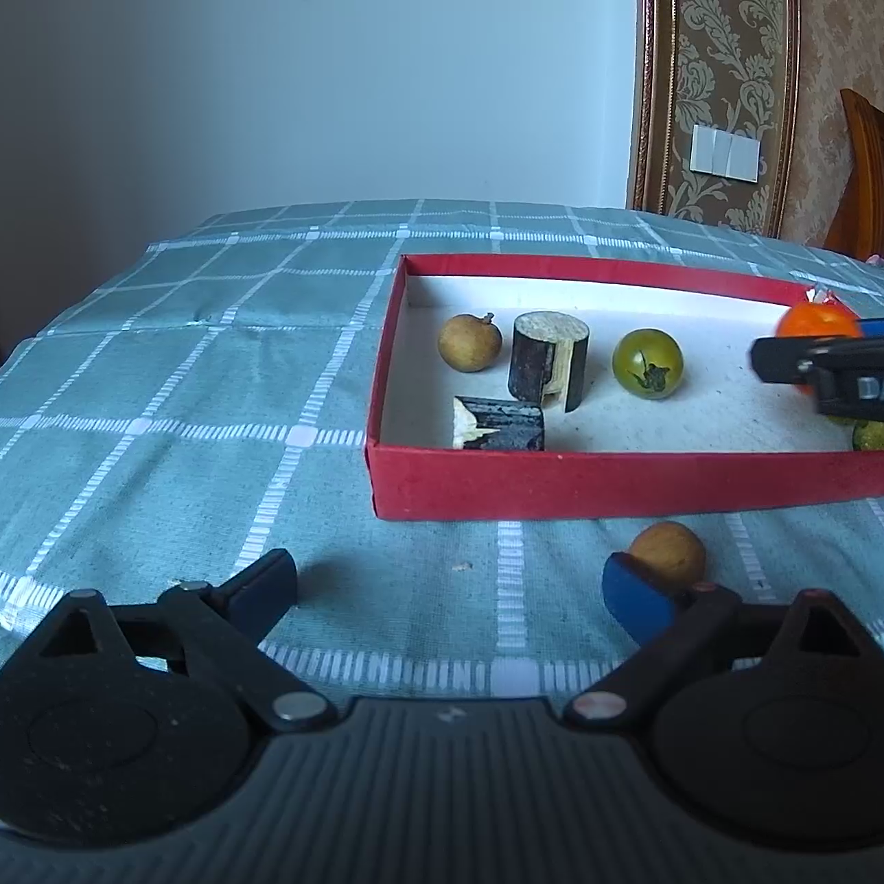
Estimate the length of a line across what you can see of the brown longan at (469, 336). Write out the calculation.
Real size: about 2.9 cm
Edges: (469, 313), (470, 372)
Apparent size = sqrt((470 - 469)^2 + (372 - 313)^2) = 59 px
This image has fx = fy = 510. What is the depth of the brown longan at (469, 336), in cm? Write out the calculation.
Depth = focal length * real size / apparent size = 510 * 2.9 / 59 = 25.1 cm
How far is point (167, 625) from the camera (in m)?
0.081
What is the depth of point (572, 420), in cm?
22.3
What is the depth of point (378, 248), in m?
0.435
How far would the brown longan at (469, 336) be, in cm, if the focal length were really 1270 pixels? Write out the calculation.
Depth = focal length * real size / apparent size = 1270 * 2.9 / 59 = 62.4 cm
